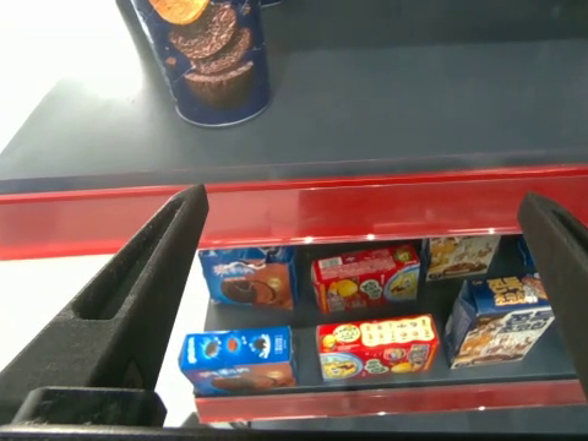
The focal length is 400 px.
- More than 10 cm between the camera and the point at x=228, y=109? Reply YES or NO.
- YES.
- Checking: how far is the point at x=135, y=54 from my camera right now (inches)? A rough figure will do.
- Roughly 13 in.
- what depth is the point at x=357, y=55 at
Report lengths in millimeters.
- Its depth is about 307 mm.
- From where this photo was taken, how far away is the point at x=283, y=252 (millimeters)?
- The point at x=283, y=252 sits about 556 mm away.
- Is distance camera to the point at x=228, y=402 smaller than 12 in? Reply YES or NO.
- NO.
